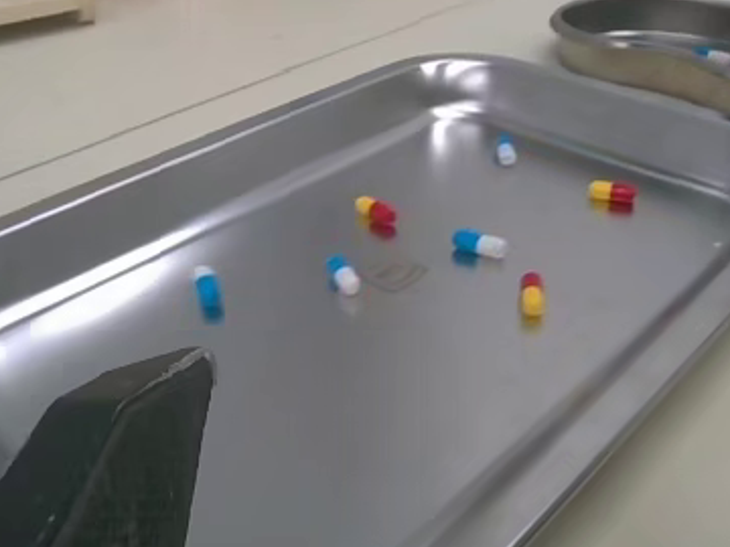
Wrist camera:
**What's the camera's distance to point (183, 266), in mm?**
291 mm.

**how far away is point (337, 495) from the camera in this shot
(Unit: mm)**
195 mm.

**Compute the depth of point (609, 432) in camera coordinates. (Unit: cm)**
17.9 cm.

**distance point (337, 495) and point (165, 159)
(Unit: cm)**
17.0 cm.

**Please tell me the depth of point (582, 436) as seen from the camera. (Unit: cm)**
17.9 cm.

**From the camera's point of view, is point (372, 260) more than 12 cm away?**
Yes.

